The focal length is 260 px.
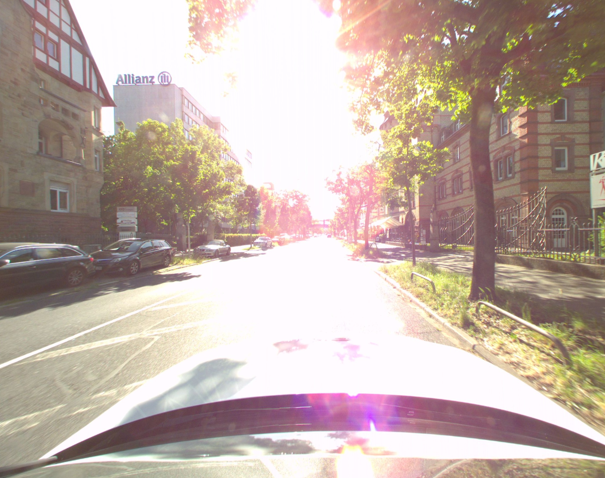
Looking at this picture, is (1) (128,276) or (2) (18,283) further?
(1) (128,276)

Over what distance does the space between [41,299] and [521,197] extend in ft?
77.1

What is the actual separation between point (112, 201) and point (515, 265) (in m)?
40.5

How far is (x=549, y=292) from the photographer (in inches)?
205

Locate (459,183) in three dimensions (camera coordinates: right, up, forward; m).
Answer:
(15.56, 5.45, 24.36)

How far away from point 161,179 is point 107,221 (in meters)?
28.7

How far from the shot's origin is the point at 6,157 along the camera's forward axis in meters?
15.5

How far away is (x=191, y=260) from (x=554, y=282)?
17.4m

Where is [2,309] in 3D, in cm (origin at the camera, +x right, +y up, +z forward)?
(-684, -160, 676)

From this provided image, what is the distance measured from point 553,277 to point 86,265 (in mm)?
14900

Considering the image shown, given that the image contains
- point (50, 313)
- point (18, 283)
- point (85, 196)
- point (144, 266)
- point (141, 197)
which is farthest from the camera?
point (141, 197)

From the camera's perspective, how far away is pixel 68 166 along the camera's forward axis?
742 inches

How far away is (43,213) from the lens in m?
17.2

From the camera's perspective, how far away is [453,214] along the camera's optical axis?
84.1ft

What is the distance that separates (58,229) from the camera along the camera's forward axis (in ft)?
59.0

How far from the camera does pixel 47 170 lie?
1753cm

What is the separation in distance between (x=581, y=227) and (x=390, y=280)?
1667 cm

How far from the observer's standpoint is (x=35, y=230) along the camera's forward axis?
16.7m

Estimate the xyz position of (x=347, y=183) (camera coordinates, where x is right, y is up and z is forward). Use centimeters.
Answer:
(478, 569, 2655)

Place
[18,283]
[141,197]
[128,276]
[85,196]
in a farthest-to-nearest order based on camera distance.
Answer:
1. [141,197]
2. [85,196]
3. [128,276]
4. [18,283]

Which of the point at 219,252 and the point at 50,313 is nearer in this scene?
the point at 50,313

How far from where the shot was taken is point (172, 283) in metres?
9.26

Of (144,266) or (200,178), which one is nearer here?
(144,266)
